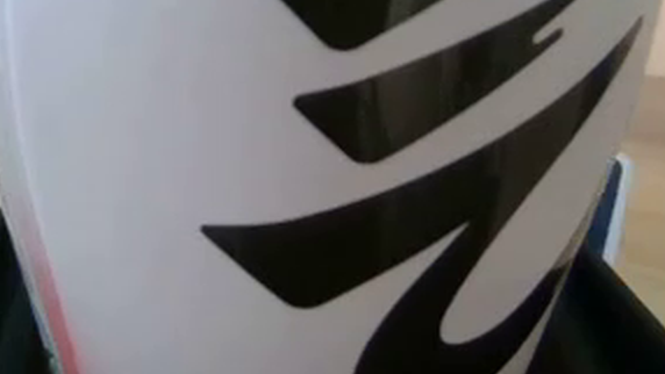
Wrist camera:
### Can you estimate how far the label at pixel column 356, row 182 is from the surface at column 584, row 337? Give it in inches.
Close to 1.8 in.

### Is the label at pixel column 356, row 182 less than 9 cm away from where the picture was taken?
yes

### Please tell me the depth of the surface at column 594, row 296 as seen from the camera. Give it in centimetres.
Roughly 10.1 cm from the viewpoint.

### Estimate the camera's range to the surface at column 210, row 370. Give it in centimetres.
The surface at column 210, row 370 sits about 7.2 cm away.

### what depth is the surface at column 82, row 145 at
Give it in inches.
Looks like 2.4 in.

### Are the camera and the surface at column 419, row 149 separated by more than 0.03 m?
yes

